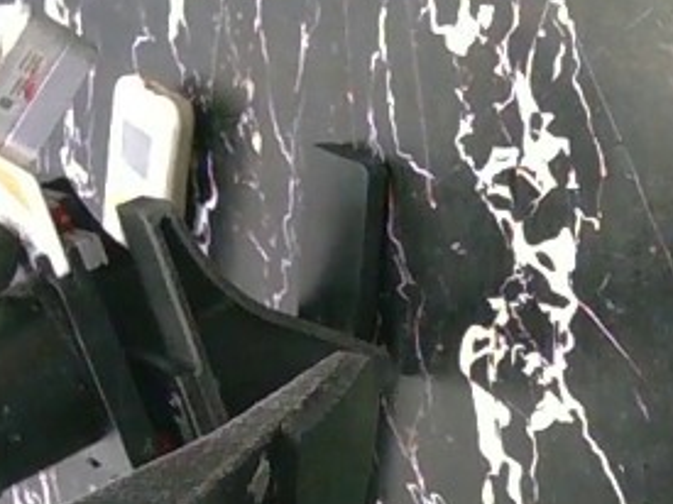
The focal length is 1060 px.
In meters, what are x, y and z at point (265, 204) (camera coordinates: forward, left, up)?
(0.467, 0.027, 0.020)

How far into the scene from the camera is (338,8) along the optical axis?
0.407 m

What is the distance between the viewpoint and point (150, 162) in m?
0.496

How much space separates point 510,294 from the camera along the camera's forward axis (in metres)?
0.350

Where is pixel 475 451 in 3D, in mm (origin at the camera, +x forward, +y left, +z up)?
(376, -50, -71)

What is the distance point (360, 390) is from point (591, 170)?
19.1 centimetres

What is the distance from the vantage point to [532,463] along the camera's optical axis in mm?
353

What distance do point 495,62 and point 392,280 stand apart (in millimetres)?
98

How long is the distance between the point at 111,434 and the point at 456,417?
0.379 feet

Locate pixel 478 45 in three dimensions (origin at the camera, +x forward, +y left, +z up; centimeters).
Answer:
(34.8, -4.7, 6.8)

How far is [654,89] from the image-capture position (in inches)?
11.45

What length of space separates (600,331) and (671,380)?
0.029 m

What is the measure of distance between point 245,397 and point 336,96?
124mm

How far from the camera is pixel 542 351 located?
342 millimetres

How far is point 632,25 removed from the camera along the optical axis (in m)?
0.295

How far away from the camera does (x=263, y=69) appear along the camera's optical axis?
0.456 meters

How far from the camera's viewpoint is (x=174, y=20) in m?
0.507
